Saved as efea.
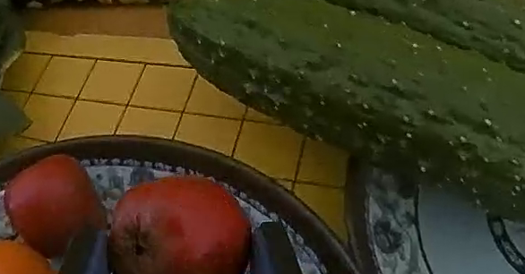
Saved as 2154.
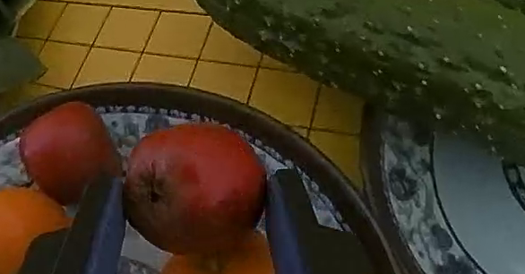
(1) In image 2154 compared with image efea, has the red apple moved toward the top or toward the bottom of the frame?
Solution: toward the top
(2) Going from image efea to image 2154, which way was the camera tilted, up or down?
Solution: down
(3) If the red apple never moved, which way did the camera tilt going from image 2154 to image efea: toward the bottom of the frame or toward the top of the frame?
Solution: toward the top of the frame
